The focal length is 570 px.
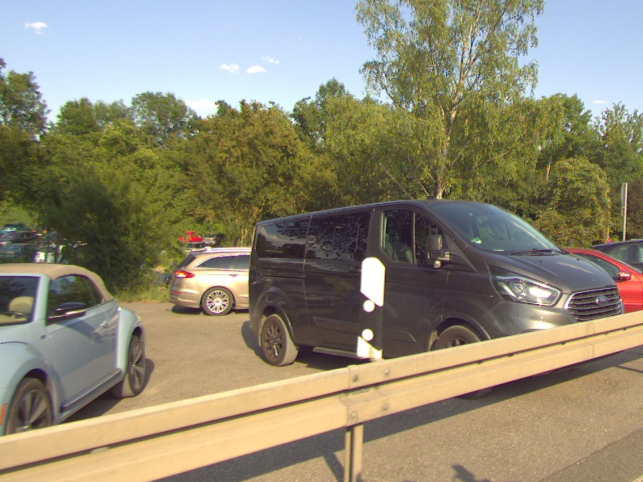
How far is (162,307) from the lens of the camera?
14.8 m

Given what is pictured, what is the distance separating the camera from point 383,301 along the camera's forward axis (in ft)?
20.4

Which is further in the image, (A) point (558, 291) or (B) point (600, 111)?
(B) point (600, 111)

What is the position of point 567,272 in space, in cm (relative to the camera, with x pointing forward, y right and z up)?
(497, 224, -28)

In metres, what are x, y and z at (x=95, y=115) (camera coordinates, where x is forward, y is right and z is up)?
(76.46, -28.39, 15.40)

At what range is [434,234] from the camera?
554cm

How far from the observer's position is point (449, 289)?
5502 mm

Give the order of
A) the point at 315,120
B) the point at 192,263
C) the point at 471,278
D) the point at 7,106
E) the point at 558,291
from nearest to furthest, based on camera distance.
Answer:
the point at 558,291 → the point at 471,278 → the point at 192,263 → the point at 7,106 → the point at 315,120

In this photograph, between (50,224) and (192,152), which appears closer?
(50,224)

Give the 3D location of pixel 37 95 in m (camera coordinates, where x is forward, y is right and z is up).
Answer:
(28.17, -13.02, 6.51)

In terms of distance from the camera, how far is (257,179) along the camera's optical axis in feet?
90.1

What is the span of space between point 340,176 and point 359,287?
2372 cm

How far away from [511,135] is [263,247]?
15.3 m

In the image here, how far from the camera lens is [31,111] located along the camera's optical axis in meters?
28.3

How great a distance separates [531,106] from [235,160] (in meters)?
14.1

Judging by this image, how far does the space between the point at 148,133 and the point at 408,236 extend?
6883 centimetres

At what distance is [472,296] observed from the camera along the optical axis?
5.21 metres

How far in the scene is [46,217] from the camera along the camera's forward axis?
17604 mm

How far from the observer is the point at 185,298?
13.1 m

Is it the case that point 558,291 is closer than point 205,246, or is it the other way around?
point 558,291

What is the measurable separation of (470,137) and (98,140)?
17074mm

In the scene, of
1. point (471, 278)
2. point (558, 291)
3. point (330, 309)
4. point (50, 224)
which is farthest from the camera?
point (50, 224)

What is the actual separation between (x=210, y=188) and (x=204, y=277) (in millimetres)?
16381
